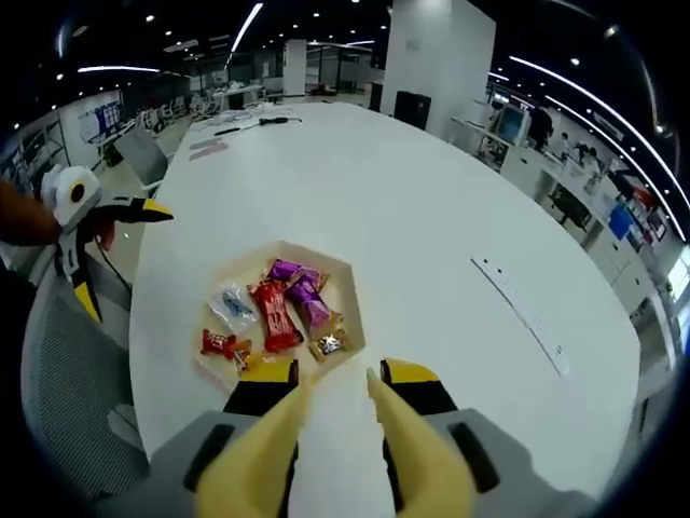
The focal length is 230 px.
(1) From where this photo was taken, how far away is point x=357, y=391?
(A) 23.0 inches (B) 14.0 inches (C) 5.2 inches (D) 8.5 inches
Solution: D
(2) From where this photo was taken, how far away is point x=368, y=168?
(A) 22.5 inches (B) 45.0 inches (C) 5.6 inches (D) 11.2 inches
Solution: A
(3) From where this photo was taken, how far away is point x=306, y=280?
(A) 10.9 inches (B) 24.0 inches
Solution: A
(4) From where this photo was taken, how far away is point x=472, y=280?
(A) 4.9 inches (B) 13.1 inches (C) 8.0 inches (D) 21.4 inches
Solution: B
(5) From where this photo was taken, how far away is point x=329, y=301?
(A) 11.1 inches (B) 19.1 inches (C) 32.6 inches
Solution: A
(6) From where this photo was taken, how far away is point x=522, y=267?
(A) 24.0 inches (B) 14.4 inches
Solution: B
